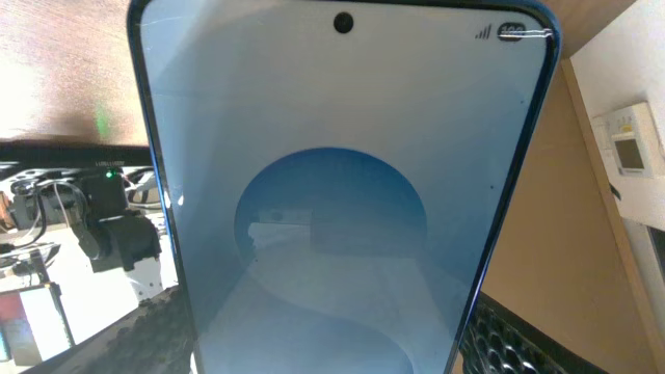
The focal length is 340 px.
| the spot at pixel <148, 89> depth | 65 millimeters |
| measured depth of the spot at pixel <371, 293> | 84 millimeters |
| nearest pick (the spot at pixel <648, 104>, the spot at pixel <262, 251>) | the spot at pixel <262, 251> |
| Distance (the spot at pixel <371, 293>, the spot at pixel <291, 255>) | 22 millimeters |
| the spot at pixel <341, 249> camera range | 79 millimeters |
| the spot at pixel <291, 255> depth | 80 millimeters |
